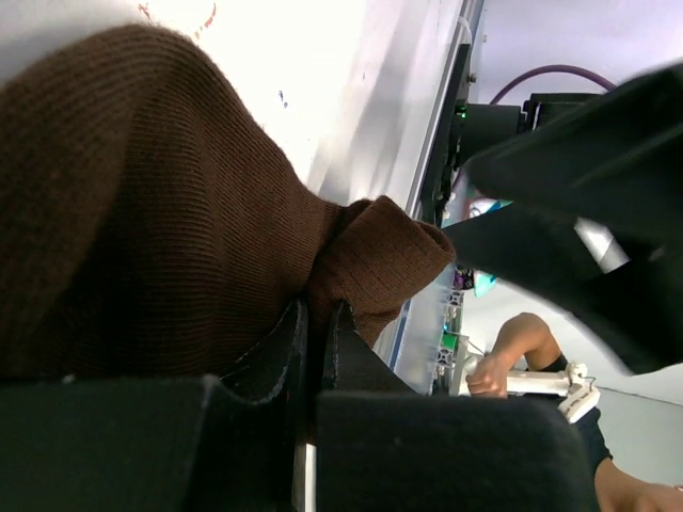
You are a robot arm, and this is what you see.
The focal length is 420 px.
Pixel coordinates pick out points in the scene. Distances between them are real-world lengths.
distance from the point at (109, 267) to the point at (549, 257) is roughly 0.201 meters
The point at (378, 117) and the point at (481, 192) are 0.082 meters apart.
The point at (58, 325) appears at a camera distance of 0.066 meters.
